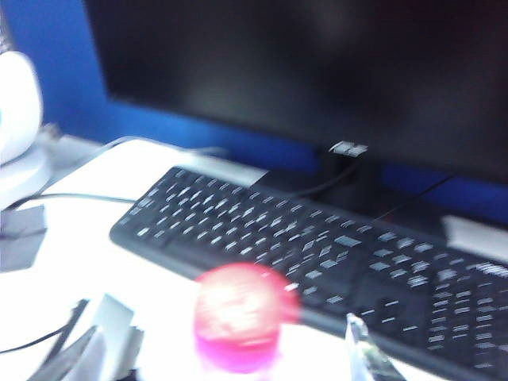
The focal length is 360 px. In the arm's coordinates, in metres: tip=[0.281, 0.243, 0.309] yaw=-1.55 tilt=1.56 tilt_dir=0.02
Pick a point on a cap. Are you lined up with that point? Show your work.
Cap: at (239, 317)
Spot straight below the gripper: (226, 358)
Offset right in the image: about 0.003 m
Offset up in the image: about 0.009 m
Image right, in the arm's axes = (cos(yaw), sin(yaw)) = (cos(-1.55), sin(-1.55)) = (0.021, -1.000)
Image up, in the arm's axes = (-sin(yaw), cos(yaw)) = (1.000, 0.021)
Move = offset right * image right + offset up * image up = 0.003 * (0.021, -1.000) + 0.009 * (1.000, 0.021) = (0.009, -0.003) m
Target = tip + move = (0.281, 0.243) + (0.009, -0.003) = (0.290, 0.240) m
Distance to move = sqrt(0.009^2 + (-0.003)^2) = 0.009 m
Lined up (within 0.02 m)? 0.009 < 0.02, so yes
